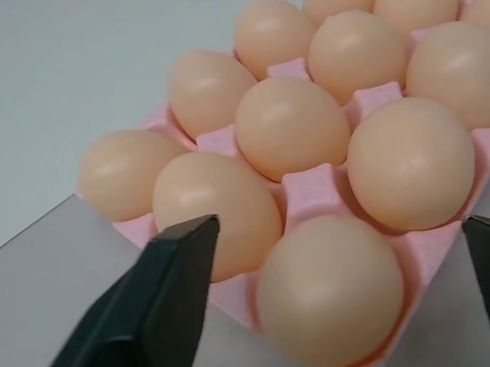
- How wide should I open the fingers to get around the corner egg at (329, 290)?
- 3.8 centimetres.
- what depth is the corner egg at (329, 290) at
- 9.2 centimetres.
